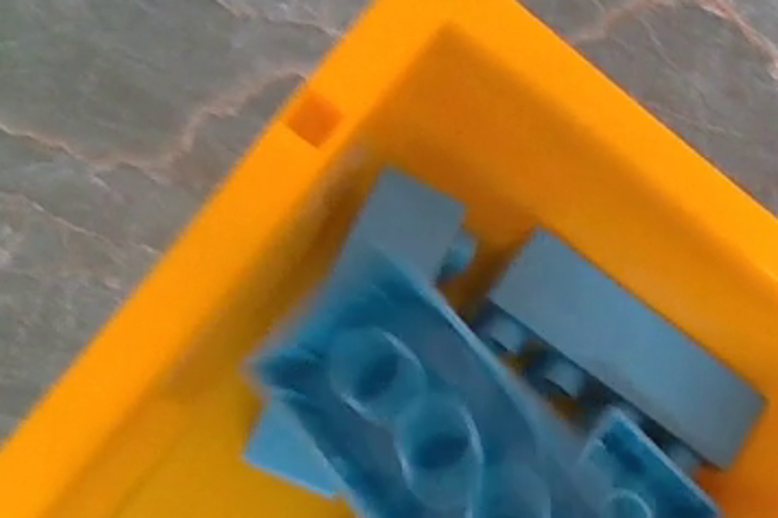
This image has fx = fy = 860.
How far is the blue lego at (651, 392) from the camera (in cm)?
17.8
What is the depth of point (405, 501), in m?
0.15
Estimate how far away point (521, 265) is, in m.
0.17
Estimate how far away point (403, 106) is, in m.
0.14
